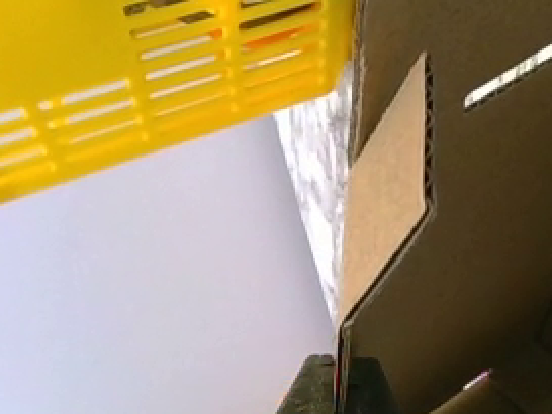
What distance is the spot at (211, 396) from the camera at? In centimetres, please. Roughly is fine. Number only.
78
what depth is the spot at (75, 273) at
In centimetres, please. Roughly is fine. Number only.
83
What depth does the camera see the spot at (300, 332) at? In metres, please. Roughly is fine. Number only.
0.80
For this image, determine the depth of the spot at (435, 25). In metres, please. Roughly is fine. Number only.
0.11
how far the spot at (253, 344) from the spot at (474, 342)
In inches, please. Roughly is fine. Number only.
24
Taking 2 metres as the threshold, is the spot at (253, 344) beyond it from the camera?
Nope.
